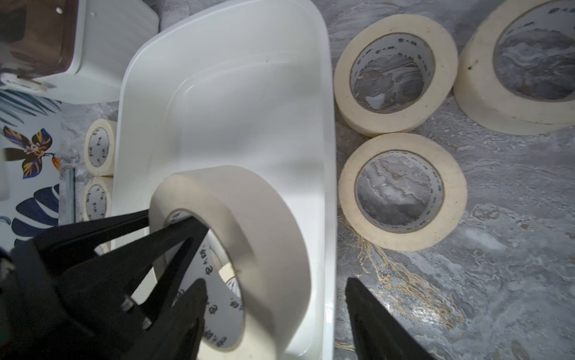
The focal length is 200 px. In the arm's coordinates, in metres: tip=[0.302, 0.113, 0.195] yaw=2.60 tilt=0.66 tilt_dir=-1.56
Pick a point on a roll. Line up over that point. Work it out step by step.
Roll: at (410, 36)
Where the gripper would land: (332, 230)
Offset right in the image ≈ 0.089 m
Offset up in the image ≈ 0.199 m
Image right, in the arm's axes = (cos(yaw), sin(yaw)) = (cos(2.60), sin(2.60)) = (-0.857, 0.516)
Image up, in the arm's axes = (-sin(yaw), cos(yaw)) = (-0.516, -0.857)
Move = offset right · image right + offset up · image up = 0.089 · (-0.857, 0.516) + 0.199 · (-0.516, -0.857) = (-0.179, -0.125) m
New position = tip + move = (0.302, 0.113) + (-0.179, -0.125) = (0.123, -0.012) m
Distance to move = √((-0.179)² + (-0.125)²) = 0.218 m
Lined up to begin with (within 0.02 m)? 0.218 ≥ 0.02, so no
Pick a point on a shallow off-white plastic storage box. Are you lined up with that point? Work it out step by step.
Shallow off-white plastic storage box: at (228, 98)
Where the gripper would land: (332, 230)
Offset right in the image ≈ -0.167 m
Offset up in the image ≈ 0.192 m
Image right, in the arm's axes = (cos(yaw), sin(yaw)) = (cos(2.60), sin(2.60)) = (-0.857, 0.516)
Image up, in the arm's axes = (-sin(yaw), cos(yaw)) = (-0.516, -0.857)
Move = offset right · image right + offset up · image up = -0.167 · (-0.857, 0.516) + 0.192 · (-0.516, -0.857) = (0.044, -0.251) m
New position = tip + move = (0.302, 0.113) + (0.044, -0.251) = (0.346, -0.138) m
Distance to move = √(0.044² + (-0.251)²) = 0.255 m
Lined up (within 0.02 m)? 0.255 ≥ 0.02, so no
